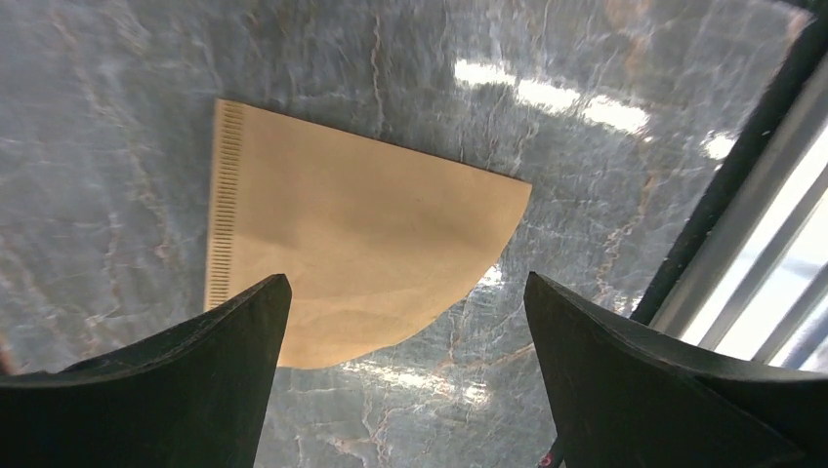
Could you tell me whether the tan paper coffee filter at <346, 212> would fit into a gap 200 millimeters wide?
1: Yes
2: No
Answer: 1
